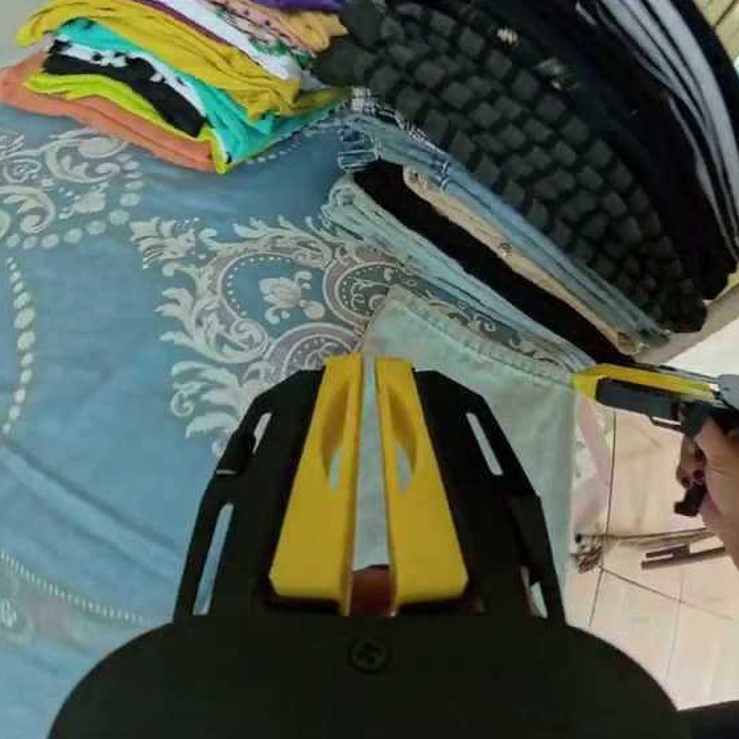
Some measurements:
Q: Give the depth of the spot at pixel (66, 393) relative to the camera. In meters, please.
A: 0.209
Q: Need to know if the spot at pixel (479, 235) is further from the camera than the spot at pixel (199, 366). (Y/N)
A: Y
Q: At what distance from the camera does the spot at pixel (320, 246) appear, in meters?
A: 0.342
Q: Please verify whether the lens is less than 0.2 m from the spot at pixel (281, 510). (Y/N)
A: Y
Q: the camera and the spot at pixel (305, 574) more than 0.029 m apart? (Y/N)
A: Y
Q: For the log: distance between the spot at pixel (199, 366) and the spot at pixel (281, 510), in meters?
A: 0.212
Q: What depth would a depth sensor at the camera report for the spot at pixel (302, 292), in meters?
A: 0.313
